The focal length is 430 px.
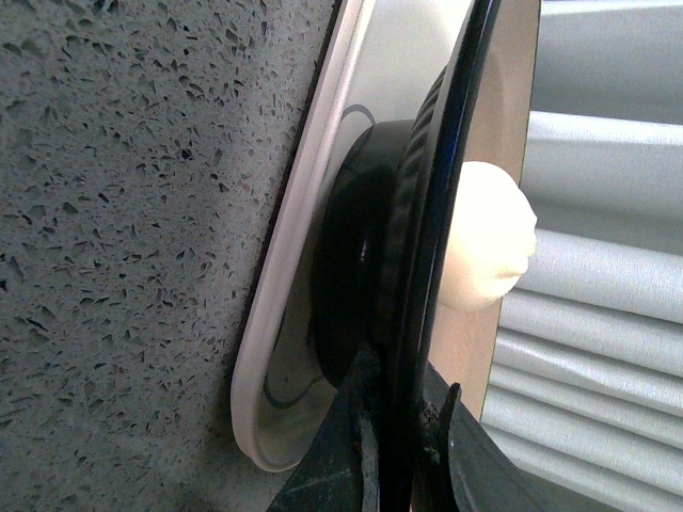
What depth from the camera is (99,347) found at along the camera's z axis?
0.285ft

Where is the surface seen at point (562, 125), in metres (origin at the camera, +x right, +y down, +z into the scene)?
(0.196, -0.120, 0.373)

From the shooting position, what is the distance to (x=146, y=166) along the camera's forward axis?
88mm

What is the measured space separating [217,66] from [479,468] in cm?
9.8

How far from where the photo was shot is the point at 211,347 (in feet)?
0.389

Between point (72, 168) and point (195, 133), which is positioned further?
point (195, 133)

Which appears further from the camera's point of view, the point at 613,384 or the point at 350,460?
the point at 613,384

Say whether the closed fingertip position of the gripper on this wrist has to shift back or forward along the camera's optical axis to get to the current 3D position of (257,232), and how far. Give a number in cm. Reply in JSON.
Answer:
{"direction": "forward", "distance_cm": 2.5}

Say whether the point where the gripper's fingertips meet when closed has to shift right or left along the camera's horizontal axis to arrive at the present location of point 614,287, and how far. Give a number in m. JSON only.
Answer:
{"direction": "right", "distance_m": 0.210}

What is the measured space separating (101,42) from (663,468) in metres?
0.411

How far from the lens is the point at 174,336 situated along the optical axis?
4.14 inches

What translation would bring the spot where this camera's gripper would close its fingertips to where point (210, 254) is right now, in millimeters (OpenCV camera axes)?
(-42, -24, 10)

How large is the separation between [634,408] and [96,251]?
0.381 metres

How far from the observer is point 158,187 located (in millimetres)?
92

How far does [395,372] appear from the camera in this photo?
0.239 feet

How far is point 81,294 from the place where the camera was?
81 millimetres

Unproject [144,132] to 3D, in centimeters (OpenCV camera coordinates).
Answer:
(-4.0, -2.6, 8.5)

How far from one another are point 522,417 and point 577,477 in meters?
0.057

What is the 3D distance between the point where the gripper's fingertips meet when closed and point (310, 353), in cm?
6.8

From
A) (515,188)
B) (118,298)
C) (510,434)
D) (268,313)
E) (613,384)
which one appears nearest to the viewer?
(118,298)

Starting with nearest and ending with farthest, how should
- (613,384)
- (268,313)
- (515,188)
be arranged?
(268,313) → (515,188) → (613,384)

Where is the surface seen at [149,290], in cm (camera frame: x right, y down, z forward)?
(-4.3, 0.7, 9.6)

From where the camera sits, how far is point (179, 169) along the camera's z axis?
95 millimetres

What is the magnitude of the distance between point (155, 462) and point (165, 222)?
63 mm

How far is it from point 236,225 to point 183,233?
0.019 metres

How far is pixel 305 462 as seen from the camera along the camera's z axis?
64mm

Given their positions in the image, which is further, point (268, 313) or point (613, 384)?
point (613, 384)
